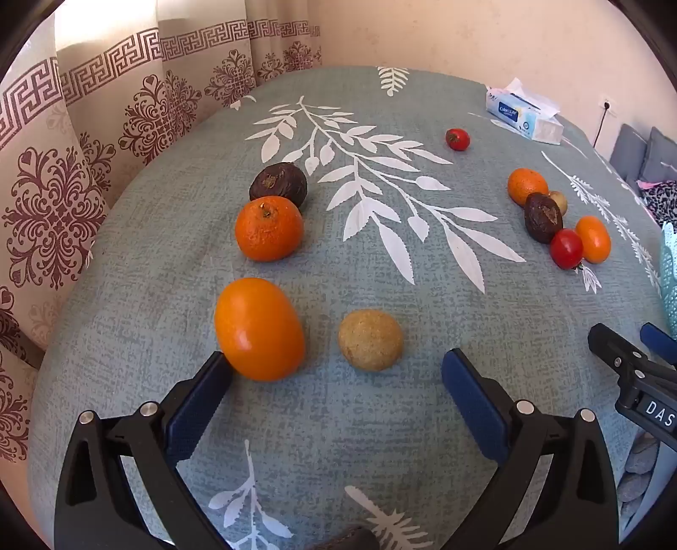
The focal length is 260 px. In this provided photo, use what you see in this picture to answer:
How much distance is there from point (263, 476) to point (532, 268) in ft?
0.64

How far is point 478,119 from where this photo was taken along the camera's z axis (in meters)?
0.29

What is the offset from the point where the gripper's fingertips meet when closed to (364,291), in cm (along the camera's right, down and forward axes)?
(1.5, -2.9, 0.2)

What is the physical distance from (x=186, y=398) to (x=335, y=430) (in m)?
0.06

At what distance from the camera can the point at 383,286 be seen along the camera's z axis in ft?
0.44

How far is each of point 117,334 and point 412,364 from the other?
156mm

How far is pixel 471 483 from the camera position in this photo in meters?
0.07

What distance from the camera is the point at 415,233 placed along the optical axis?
15.9 centimetres

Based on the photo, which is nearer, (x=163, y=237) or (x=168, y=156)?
(x=163, y=237)

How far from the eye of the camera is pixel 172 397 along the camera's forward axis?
0.228 ft

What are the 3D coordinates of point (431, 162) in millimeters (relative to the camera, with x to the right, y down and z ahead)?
(89, -108, 212)

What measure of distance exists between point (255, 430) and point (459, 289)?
0.12 meters

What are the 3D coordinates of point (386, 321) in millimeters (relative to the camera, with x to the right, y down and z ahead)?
(20, 17, 102)

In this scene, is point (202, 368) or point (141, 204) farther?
point (141, 204)

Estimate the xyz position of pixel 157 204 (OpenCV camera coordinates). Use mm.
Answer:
(-142, -59, 166)

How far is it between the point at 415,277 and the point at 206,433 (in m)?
0.13

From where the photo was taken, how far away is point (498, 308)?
0.404ft

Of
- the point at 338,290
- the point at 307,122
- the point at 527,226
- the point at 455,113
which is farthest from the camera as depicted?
the point at 455,113

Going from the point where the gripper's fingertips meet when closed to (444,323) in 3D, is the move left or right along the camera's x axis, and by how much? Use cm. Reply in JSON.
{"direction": "right", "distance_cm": 5.4}

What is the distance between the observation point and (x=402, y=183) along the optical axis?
0.19 meters

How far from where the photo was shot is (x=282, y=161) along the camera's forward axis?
21.3cm

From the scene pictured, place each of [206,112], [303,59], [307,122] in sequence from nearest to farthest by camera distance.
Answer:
1. [307,122]
2. [206,112]
3. [303,59]

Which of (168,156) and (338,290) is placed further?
(168,156)

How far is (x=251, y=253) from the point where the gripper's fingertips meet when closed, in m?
0.07

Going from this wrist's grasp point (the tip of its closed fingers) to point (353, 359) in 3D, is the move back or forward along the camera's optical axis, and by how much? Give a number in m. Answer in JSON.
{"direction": "back", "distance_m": 0.032}

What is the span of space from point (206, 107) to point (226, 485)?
22.56 inches

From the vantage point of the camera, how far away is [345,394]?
10.2 centimetres
